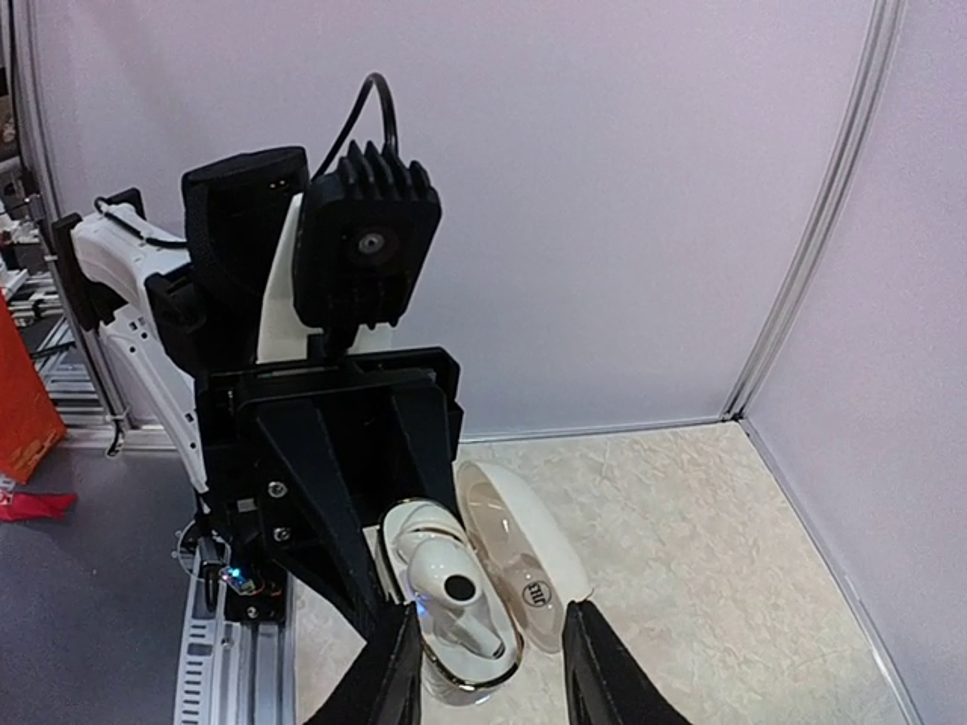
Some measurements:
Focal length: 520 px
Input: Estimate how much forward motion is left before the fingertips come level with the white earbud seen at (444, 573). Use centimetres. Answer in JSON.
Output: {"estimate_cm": 1.2}
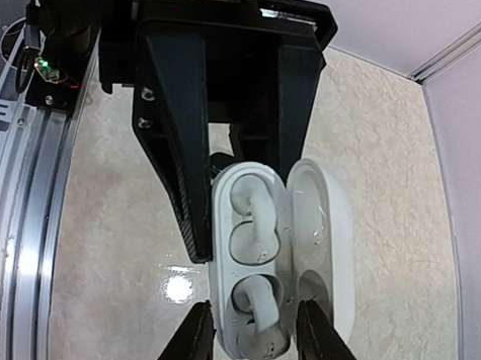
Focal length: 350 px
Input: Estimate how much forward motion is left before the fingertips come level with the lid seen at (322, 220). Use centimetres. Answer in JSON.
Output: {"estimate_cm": 1.1}
